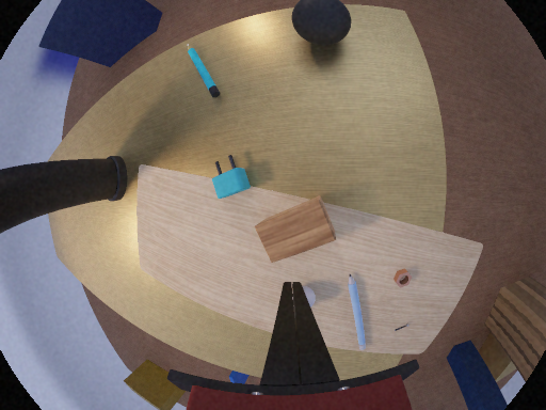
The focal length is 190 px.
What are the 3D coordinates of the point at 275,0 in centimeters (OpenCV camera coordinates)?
(1.9, -141.9, 78.9)

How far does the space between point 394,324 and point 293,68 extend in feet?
1.177

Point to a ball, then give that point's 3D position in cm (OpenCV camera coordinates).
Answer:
(321, 20), at (4.7, -17.8, 12.1)

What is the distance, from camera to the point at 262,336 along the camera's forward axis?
0.253 m

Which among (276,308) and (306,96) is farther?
(276,308)

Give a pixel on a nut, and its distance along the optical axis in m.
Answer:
[404, 280], 0.183 m

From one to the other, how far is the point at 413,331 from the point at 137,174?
516mm

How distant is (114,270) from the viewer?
353 millimetres

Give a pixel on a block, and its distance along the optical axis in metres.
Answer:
(296, 230), 0.174 metres

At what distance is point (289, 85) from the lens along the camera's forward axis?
19.2 cm

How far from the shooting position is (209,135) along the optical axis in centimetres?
22.7

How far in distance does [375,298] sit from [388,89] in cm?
25.2

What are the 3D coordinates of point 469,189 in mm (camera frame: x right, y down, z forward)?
(1128, -89, 683)

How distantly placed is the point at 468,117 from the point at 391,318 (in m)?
1.260

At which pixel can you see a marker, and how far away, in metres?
[203, 73], 0.205 metres

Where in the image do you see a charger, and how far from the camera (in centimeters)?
(230, 180), 20.0 centimeters

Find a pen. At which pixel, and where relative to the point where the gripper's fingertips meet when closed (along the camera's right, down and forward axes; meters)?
(357, 312), offset (0.093, 0.079, 0.073)

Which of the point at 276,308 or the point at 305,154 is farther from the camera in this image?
the point at 276,308

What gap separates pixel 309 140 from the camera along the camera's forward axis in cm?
19.7

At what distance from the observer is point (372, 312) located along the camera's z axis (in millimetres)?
202

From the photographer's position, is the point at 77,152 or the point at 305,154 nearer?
the point at 305,154

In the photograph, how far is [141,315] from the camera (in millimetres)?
350

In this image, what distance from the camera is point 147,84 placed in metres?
0.248
